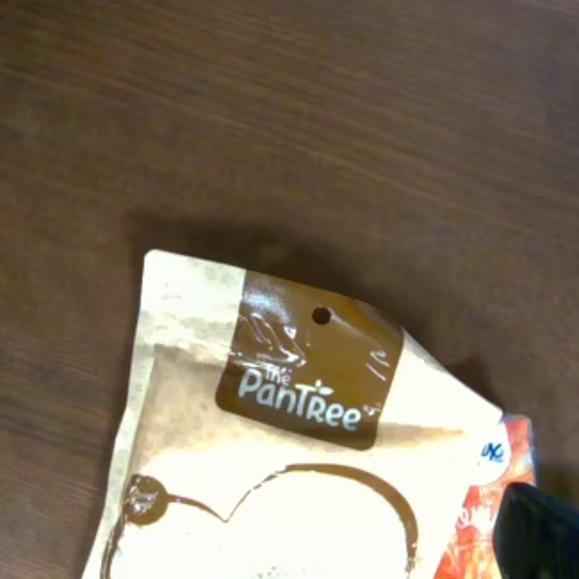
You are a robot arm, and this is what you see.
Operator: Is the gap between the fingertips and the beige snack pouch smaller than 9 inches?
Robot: yes
